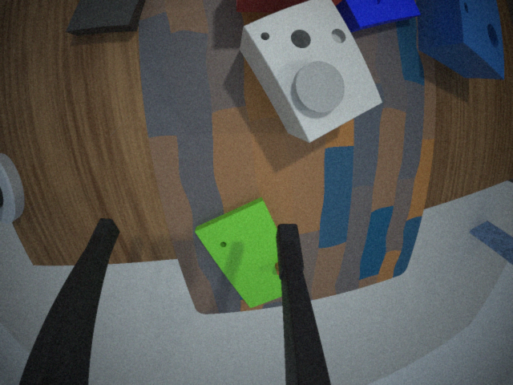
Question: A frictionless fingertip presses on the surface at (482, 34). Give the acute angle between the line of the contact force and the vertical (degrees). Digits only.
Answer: 0

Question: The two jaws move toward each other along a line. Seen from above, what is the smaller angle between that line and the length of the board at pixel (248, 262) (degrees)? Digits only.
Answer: 65

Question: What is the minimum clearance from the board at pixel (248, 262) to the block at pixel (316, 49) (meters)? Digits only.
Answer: 0.06

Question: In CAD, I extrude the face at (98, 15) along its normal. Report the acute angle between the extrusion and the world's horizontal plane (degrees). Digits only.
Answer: 79

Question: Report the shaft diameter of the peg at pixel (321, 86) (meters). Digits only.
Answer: 0.03

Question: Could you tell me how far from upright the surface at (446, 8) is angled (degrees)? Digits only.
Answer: 0

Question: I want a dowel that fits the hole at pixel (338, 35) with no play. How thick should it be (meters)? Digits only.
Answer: 0.01

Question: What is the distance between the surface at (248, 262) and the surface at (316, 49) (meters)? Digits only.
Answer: 0.19

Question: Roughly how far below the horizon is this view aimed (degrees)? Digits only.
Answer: 68

